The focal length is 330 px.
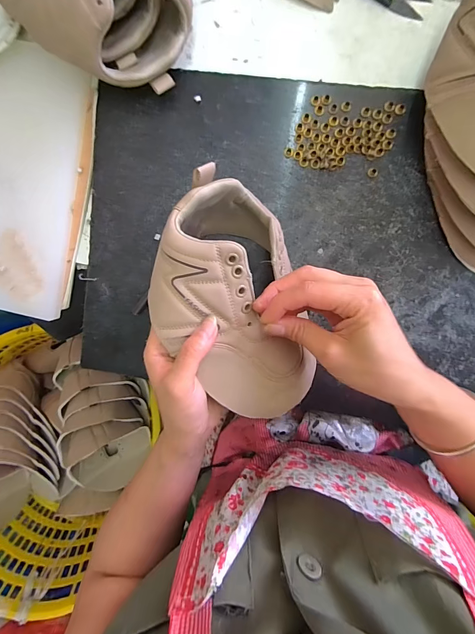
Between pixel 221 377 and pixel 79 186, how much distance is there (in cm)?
28.6

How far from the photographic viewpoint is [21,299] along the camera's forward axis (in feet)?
1.262

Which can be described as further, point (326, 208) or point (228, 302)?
point (326, 208)

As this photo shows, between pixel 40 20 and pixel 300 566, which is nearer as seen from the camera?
pixel 300 566

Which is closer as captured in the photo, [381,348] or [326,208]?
[381,348]

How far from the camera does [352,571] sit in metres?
0.216

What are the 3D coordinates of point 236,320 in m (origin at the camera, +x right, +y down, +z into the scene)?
(-0.001, 0.002, 0.264)

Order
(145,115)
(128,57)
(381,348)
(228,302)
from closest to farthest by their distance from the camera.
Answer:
(381,348)
(228,302)
(128,57)
(145,115)

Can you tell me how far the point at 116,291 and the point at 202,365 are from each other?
0.586ft

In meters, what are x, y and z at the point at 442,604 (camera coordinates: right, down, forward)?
(0.110, 0.155, 0.191)

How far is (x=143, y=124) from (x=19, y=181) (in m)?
0.160

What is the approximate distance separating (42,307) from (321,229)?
1.102ft

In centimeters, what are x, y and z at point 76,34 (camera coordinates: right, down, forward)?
(-13.6, -23.9, 26.5)

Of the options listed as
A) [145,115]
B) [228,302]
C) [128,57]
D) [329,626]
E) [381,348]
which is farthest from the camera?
[145,115]

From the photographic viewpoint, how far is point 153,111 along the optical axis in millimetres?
345

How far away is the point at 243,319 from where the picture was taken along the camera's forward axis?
0.267m

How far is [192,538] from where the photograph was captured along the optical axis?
267 mm

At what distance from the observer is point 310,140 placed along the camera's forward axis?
0.333 m

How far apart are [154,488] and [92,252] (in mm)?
260

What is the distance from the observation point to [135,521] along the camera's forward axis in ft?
1.021

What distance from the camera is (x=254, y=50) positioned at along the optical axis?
13.47 inches

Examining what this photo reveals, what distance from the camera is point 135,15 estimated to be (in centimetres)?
30.1

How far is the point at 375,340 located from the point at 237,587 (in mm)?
179
